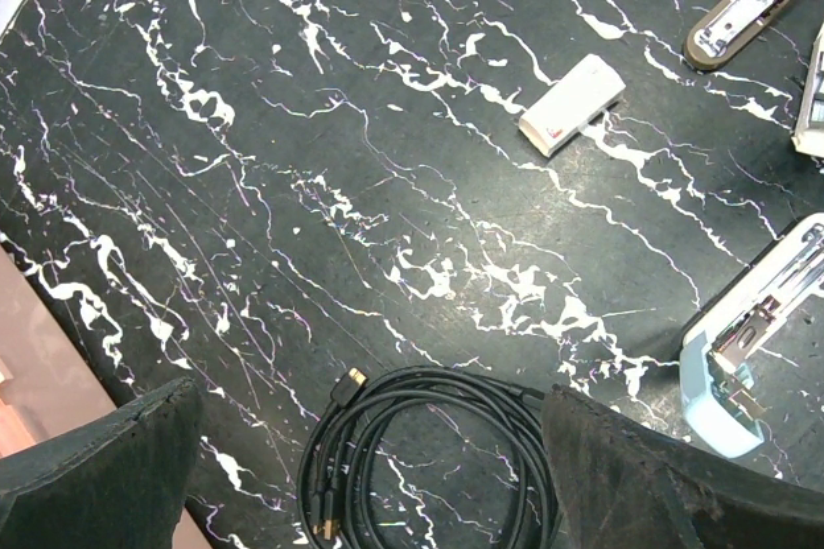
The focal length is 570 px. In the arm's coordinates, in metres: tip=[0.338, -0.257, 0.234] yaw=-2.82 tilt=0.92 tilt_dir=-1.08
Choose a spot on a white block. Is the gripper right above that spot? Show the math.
White block: at (577, 98)
Going straight down, the gripper lands at: (446, 357)
Gap right in the picture ≈ 0.077 m
Gap up in the picture ≈ 0.150 m
Picture right, in the arm's axes = (cos(yaw), sin(yaw)) = (cos(-2.82), sin(-2.82)) = (-0.949, -0.316)
Picture up, in the arm's axes = (-sin(yaw), cos(yaw)) = (0.316, -0.949)
Move = gap right × picture right + gap up × picture up = 0.077 × (-0.949, -0.316) + 0.150 × (0.316, -0.949) = (-0.026, -0.167) m
Target = tip + move = (0.338, -0.257) + (-0.026, -0.167) = (0.312, -0.424) m
Distance to move = √((-0.026)² + (-0.167)²) = 0.169 m
Lined up (within 0.02 m)? 0.169 ≥ 0.02, so no
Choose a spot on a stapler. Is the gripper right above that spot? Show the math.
Stapler: at (729, 330)
Going straight down, the gripper lands at: (446, 357)
Gap right in the picture ≈ 0.150 m
Gap up in the picture ≈ 0.017 m
Picture right, in the arm's axes = (cos(yaw), sin(yaw)) = (cos(-2.82), sin(-2.82)) = (-0.949, -0.316)
Picture up, in the arm's axes = (-sin(yaw), cos(yaw)) = (0.316, -0.949)
Move = gap right × picture right + gap up × picture up = 0.150 × (-0.949, -0.316) + 0.017 × (0.316, -0.949) = (-0.137, -0.064) m
Target = tip + move = (0.338, -0.257) + (-0.137, -0.064) = (0.201, -0.321) m
Distance to move = √((-0.137)² + (-0.064)²) = 0.151 m
Lined up (within 0.02 m)? 0.151 ≥ 0.02, so no
